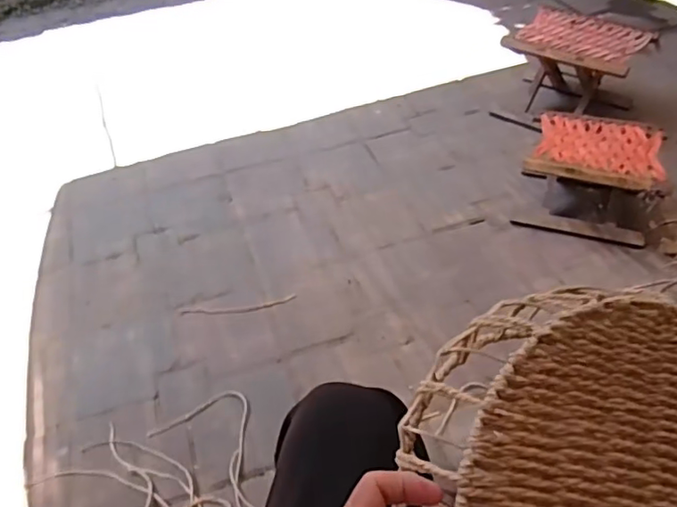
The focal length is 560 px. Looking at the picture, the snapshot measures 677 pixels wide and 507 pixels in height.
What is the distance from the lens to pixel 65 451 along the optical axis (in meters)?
0.984

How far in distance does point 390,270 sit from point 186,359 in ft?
1.571

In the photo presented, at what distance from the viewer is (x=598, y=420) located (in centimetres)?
37.3

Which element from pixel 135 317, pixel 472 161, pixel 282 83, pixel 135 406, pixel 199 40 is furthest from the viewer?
pixel 199 40

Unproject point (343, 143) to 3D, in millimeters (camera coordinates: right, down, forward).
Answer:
(14, -321, 1631)

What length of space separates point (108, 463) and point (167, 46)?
175.6 centimetres

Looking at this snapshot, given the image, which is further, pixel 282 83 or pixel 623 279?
pixel 282 83

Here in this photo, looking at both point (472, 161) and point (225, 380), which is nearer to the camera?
point (225, 380)

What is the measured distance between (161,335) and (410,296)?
1.763 feet

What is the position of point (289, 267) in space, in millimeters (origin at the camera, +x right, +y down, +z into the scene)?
(-115, 32, 1297)

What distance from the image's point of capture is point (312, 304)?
1.207 m

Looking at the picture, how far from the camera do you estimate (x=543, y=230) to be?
1.365m

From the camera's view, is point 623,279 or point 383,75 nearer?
point 623,279

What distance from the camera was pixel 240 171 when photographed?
5.191ft

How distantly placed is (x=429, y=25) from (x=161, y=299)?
167.1 centimetres

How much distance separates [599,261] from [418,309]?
435mm

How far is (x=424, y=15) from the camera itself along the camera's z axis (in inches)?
92.56

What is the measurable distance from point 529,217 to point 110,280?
3.302ft

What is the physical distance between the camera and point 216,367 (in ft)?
3.579

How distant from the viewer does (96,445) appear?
0.992 m

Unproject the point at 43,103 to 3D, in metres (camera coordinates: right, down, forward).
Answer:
(-1.035, -0.525, 1.897)

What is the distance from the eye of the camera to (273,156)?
5.333 ft

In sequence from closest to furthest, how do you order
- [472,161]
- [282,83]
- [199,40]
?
[472,161]
[282,83]
[199,40]
